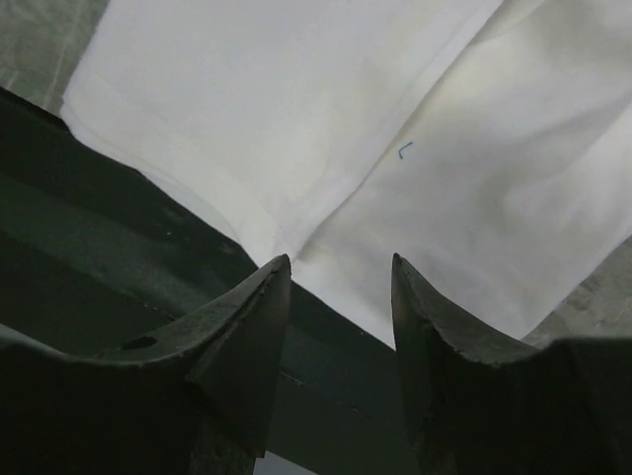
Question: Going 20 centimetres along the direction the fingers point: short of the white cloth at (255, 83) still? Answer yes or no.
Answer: No

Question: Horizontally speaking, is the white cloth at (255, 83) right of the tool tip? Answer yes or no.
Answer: No

